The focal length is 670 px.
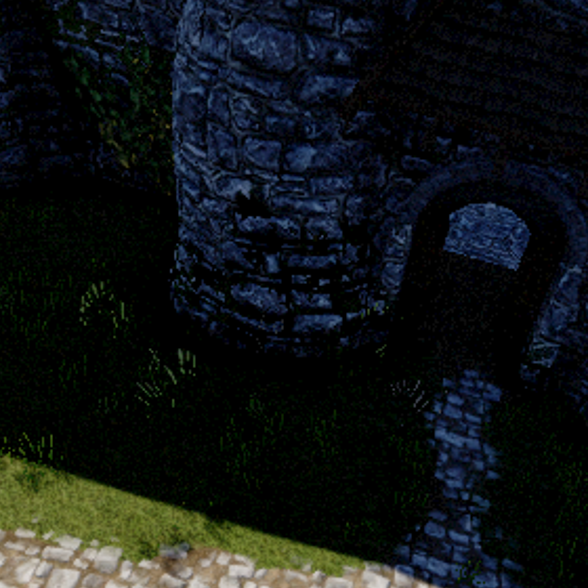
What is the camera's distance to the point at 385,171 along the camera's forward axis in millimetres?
11557

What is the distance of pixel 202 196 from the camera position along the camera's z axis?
1185 centimetres

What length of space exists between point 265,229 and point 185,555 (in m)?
5.30

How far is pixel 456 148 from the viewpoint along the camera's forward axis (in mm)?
10934

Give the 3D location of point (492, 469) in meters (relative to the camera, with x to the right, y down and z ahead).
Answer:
(3.53, 3.11, 11.14)

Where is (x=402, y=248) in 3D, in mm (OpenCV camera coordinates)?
(2015, -751, 12023)

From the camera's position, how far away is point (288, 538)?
31.2ft

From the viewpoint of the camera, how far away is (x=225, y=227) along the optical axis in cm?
1183

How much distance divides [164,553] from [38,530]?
1.67 meters

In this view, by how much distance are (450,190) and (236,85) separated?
4.30m

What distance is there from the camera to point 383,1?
10.1 m

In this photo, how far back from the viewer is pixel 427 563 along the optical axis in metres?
9.41

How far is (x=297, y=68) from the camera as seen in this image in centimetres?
1041

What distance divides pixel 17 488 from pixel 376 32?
8273 millimetres

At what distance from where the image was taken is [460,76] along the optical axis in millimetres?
9672

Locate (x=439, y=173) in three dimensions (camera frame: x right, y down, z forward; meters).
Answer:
(2.50, -1.94, 11.19)

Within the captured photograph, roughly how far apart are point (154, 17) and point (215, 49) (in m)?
5.02
